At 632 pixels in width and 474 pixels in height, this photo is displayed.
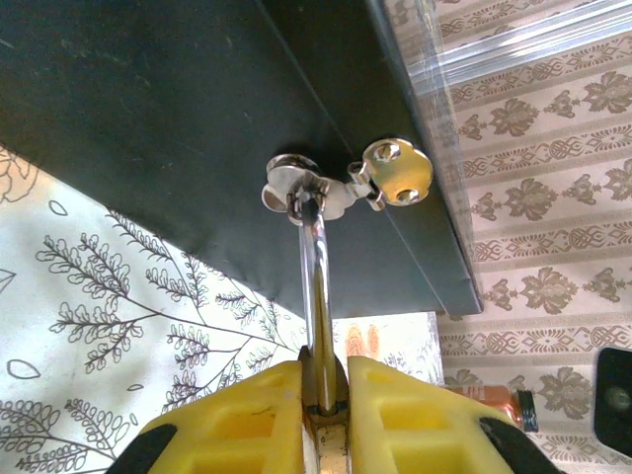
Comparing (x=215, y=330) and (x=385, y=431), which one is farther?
(x=215, y=330)

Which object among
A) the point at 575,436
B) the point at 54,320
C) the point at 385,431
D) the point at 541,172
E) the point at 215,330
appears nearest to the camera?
the point at 385,431

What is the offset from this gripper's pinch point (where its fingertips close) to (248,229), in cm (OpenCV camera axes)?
(-2.2, -3.7, 1.8)

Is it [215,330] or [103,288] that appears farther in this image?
[215,330]

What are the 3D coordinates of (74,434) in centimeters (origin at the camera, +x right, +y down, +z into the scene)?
(-5.7, 4.6, 8.8)

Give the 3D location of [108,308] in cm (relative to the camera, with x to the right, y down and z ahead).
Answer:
(-5.6, 1.9, 10.0)

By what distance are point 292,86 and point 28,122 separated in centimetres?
5.5

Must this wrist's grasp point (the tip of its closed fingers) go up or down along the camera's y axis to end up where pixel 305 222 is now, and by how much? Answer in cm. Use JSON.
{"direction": "up", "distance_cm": 3.8}

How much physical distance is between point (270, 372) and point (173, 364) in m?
0.048

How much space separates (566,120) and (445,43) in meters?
0.229

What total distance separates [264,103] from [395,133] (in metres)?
0.024

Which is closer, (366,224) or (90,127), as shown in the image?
(90,127)

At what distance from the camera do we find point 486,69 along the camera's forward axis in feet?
2.132

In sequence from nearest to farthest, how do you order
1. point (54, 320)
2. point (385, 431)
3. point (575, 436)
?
point (385, 431) < point (54, 320) < point (575, 436)

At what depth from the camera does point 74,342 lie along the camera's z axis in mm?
91

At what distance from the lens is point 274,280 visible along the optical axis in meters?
0.149

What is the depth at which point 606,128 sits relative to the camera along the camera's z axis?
567 mm

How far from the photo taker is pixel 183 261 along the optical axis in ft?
0.418

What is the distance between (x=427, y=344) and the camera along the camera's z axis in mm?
475

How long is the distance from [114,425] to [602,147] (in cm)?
69.0

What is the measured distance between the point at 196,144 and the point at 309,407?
0.059m

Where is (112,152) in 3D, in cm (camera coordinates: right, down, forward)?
(-4.5, -1.8, 8.2)

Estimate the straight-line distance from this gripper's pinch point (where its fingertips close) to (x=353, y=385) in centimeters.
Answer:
1.8

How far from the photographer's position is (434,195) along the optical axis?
0.286 ft

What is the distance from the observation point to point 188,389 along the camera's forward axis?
121 millimetres

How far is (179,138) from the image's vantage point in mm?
76

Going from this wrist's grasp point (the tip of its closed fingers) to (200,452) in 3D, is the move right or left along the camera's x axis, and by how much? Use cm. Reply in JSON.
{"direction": "left", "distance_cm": 2.0}
